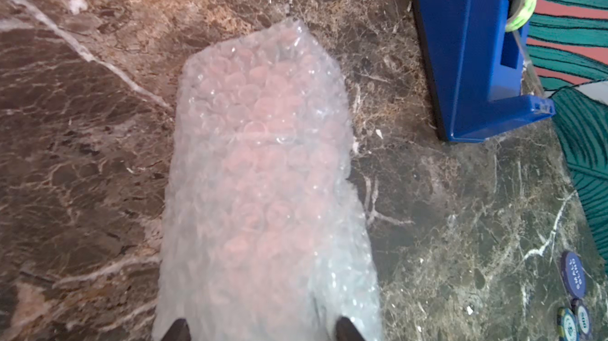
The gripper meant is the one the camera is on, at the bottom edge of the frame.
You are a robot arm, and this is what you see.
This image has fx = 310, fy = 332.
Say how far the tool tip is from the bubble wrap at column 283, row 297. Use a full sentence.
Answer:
From the end effector fingertips to the bubble wrap at column 283, row 297 it is 1.6 centimeters.
